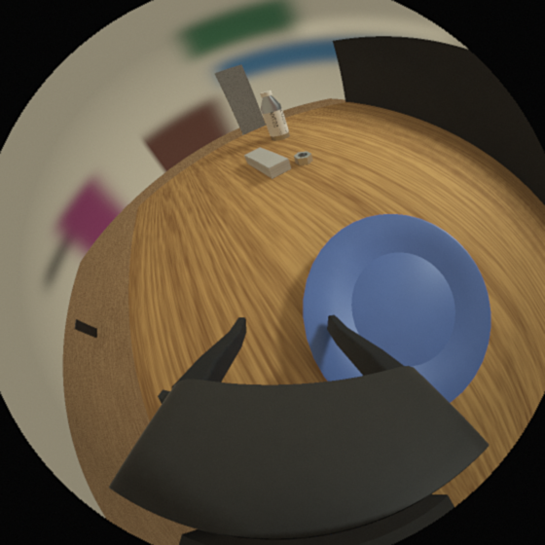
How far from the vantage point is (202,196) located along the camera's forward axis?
0.375 metres

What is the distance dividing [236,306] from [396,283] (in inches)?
7.13

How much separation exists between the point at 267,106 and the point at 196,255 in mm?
421

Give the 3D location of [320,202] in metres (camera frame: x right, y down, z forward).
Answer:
(0.072, -0.103, 0.255)

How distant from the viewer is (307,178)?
29.6cm

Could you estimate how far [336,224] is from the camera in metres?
0.227

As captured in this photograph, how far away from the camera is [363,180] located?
25.7 cm

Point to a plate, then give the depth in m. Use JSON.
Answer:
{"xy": [400, 300], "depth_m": 0.154}

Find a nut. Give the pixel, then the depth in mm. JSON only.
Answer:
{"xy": [303, 160], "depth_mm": 312}

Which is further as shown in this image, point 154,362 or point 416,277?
point 154,362

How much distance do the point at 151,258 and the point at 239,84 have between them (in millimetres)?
2680

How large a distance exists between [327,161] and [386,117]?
459 millimetres

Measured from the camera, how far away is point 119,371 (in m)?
1.133

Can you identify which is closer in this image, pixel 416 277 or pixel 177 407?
pixel 177 407

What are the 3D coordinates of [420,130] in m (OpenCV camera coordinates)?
(0.462, -0.441, 0.318)

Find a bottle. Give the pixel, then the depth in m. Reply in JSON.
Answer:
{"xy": [273, 117], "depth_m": 0.368}

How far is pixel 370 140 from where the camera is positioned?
32.5 cm

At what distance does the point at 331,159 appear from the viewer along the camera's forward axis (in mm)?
312

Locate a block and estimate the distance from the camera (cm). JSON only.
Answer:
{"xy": [268, 163], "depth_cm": 31.3}

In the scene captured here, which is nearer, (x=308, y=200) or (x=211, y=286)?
(x=211, y=286)

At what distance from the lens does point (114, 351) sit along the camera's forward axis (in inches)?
49.66
